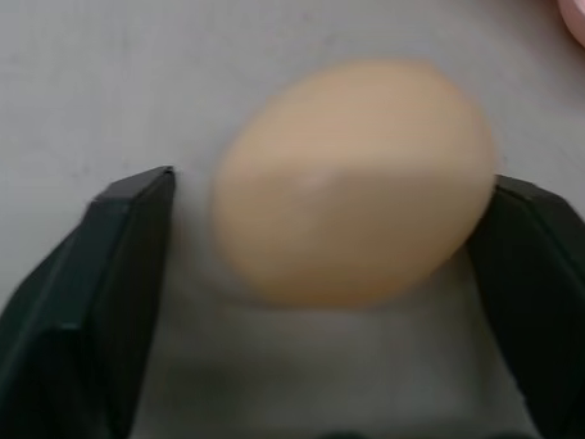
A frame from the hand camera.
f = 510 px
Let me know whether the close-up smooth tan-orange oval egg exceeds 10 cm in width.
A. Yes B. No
B
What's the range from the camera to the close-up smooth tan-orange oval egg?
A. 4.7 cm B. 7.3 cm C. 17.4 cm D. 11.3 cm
B
